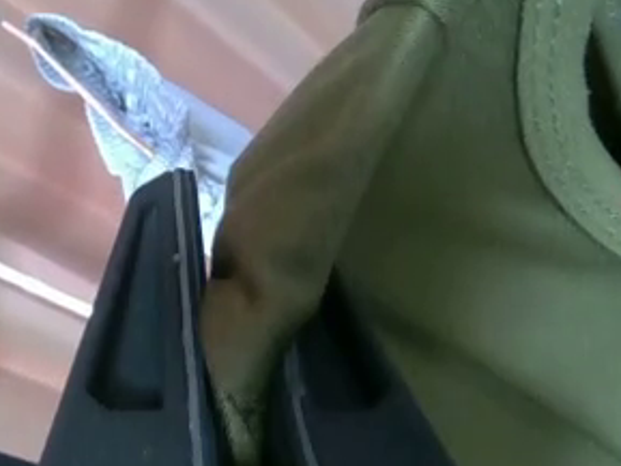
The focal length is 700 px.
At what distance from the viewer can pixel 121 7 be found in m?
0.679

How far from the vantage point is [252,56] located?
31.83 inches

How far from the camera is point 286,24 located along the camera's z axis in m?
0.831

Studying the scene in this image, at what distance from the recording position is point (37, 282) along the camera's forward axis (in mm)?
711

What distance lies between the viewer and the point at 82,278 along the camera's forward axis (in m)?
0.743

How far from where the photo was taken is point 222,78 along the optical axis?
787 mm

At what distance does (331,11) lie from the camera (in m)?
0.877

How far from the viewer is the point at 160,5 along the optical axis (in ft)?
2.327

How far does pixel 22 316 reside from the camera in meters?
0.700
